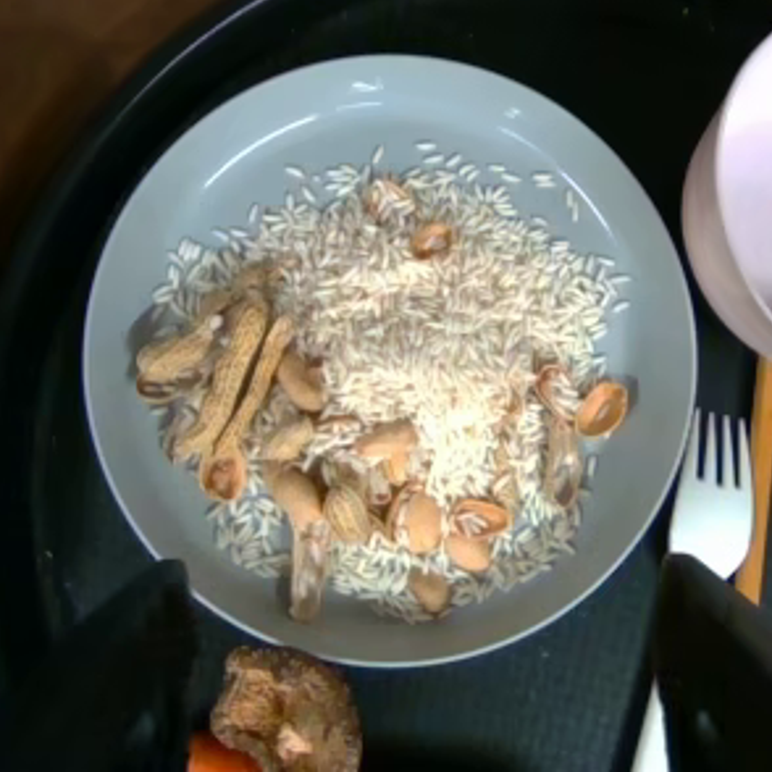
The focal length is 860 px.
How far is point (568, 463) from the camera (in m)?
0.274
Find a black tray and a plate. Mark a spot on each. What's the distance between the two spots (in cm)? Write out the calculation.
Black tray: at (607, 9), depth ≈ 30.4 cm
Plate: at (353, 111), depth ≈ 28.2 cm
Gap in the image plane ≈ 9.8 cm
Depth gap = 30.4 - 28.2 = 2.2 cm
Total distance = √(gap in the image plane² + depth gap²) = √(9.8² + 2.2²) = 10.0 cm
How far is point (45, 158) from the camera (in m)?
0.285
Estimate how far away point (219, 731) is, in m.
0.242
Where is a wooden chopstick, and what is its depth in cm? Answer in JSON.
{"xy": [765, 403], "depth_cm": 28.1}
